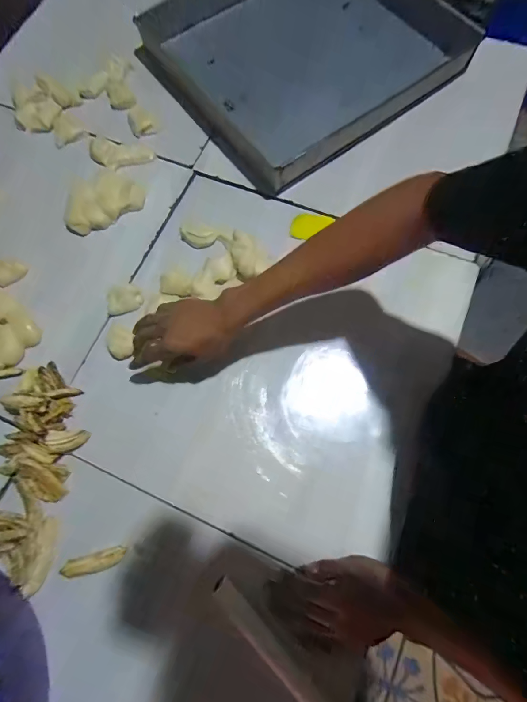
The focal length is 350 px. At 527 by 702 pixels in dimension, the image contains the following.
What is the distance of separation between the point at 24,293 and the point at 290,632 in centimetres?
73.4

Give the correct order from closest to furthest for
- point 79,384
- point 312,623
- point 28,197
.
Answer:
point 312,623
point 79,384
point 28,197

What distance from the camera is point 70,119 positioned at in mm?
640

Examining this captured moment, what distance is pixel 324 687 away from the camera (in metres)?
0.366

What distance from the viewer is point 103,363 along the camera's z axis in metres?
0.510

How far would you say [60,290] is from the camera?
2.354 feet

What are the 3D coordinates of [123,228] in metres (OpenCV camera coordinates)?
(-0.283, -0.246, 0.696)

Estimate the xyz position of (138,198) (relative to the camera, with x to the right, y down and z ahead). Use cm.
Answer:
(-21.4, -26.1, 58.9)

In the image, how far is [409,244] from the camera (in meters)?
0.347

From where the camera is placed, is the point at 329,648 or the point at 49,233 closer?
the point at 329,648

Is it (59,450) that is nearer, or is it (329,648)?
(329,648)

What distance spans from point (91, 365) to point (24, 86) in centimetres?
59.1

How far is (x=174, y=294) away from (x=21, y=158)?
0.420 meters

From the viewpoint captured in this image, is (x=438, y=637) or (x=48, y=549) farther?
(x=48, y=549)

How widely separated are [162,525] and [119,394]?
189 millimetres

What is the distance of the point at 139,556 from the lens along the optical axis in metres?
0.431

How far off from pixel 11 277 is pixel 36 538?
0.389 meters

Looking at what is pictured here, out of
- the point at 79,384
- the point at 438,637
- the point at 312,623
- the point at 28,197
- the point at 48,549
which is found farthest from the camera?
the point at 28,197

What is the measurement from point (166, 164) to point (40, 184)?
253 mm

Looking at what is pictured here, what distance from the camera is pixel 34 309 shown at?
70.3 centimetres

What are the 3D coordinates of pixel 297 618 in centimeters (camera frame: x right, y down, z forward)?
(3.8, 30.5, 39.4)

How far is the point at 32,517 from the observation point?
44.5 cm

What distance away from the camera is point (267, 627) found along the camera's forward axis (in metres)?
0.392
